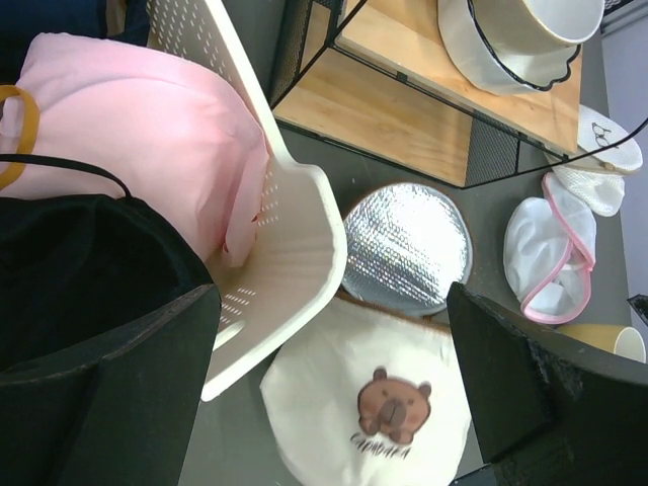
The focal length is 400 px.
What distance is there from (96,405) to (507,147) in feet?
1.724

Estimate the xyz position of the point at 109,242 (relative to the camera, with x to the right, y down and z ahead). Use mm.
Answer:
(-139, -1, 248)

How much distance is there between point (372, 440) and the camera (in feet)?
1.074

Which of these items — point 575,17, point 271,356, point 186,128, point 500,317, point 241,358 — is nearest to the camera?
point 500,317

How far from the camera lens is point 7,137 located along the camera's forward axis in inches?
8.02

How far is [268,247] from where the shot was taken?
1.112 feet

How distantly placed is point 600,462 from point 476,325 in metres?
0.054

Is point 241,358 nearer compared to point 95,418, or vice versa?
point 95,418

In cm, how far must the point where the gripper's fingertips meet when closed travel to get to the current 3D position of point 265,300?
14.5

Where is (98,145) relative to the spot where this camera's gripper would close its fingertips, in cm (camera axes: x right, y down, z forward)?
(-13.8, -7.8, 8.4)

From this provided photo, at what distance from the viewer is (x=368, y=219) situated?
1.430 ft

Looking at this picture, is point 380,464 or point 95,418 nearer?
point 95,418

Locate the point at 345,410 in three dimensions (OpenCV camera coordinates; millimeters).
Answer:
(14, 141, 333)

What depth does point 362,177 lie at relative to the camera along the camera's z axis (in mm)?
490

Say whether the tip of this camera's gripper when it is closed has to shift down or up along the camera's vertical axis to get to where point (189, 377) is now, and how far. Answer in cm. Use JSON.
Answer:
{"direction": "down", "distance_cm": 2.2}

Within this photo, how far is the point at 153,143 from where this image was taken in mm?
258

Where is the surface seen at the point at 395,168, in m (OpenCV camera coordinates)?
(0.086, -0.097, 0.512)

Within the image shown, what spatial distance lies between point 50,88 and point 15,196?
0.063 m

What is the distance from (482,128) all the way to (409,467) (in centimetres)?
45.6

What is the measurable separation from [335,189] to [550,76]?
0.789 feet

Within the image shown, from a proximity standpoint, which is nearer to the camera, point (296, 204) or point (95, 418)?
point (95, 418)

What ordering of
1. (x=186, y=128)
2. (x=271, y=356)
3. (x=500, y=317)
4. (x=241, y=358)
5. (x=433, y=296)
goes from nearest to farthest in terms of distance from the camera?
1. (x=500, y=317)
2. (x=241, y=358)
3. (x=186, y=128)
4. (x=271, y=356)
5. (x=433, y=296)

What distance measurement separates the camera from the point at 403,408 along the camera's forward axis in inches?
12.85

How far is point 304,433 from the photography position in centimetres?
34.8

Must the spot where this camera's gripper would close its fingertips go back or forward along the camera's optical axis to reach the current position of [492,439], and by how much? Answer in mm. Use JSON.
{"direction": "back", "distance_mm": 42}

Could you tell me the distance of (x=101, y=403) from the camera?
7.5cm

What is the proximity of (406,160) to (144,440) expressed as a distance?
0.463m
